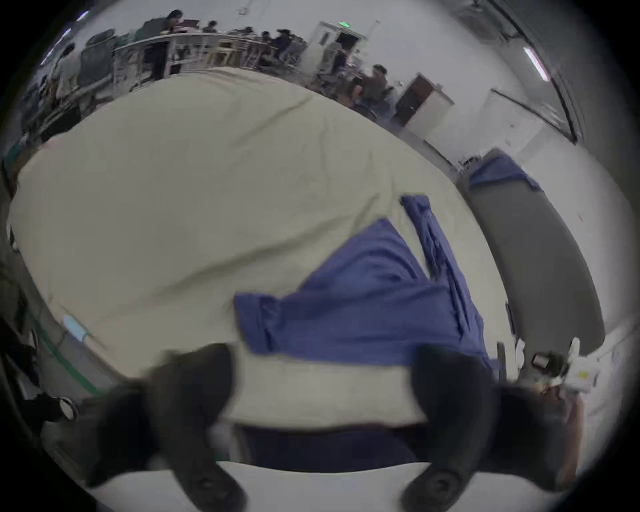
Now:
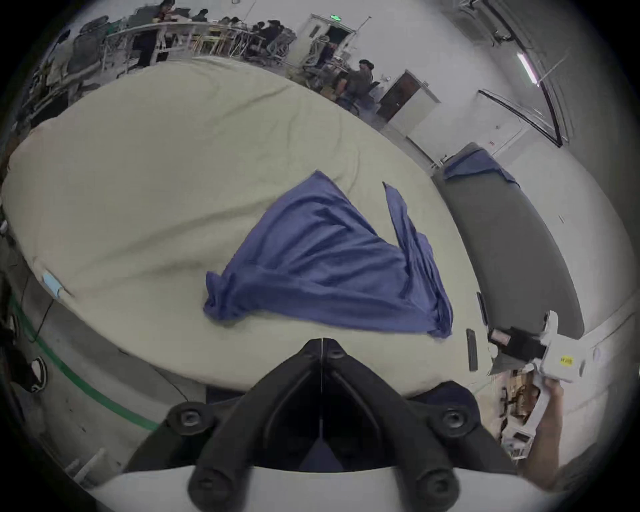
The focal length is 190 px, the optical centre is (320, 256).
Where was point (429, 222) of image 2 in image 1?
[460, 236]
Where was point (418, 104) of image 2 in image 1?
[433, 107]
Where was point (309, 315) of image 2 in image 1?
[364, 353]
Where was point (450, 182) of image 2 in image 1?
[476, 190]
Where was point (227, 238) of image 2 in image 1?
[278, 278]
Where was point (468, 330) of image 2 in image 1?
[498, 344]
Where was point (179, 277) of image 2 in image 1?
[231, 325]
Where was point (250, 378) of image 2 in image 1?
[310, 419]
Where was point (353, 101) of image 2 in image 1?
[369, 107]
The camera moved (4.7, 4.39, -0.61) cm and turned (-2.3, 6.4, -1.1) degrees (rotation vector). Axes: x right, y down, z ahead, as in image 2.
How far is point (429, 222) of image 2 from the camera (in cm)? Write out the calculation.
Match in image 1: (460, 236)
Lens distortion: too large to triangulate
Depth by eye ≈ 71.6 cm
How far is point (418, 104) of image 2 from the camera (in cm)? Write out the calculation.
Match in image 1: (433, 107)
Lens distortion: too large to triangulate
Depth by eye ≈ 466.0 cm
